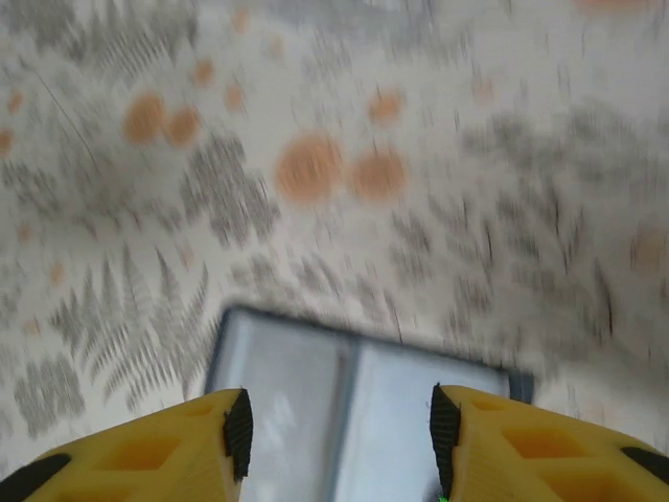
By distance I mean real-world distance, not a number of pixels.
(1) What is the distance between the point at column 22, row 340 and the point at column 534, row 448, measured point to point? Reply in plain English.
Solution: roughly 355 millimetres
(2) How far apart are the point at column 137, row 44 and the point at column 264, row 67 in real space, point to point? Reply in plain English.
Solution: 130 millimetres or so.
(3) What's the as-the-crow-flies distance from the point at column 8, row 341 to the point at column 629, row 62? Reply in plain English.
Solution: Straight line: 425 millimetres.
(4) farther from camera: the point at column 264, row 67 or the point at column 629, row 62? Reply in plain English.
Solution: It would be the point at column 264, row 67.
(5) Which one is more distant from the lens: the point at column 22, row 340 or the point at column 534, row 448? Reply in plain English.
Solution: Probably the point at column 22, row 340.
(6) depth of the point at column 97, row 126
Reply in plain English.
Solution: 311 millimetres or so.
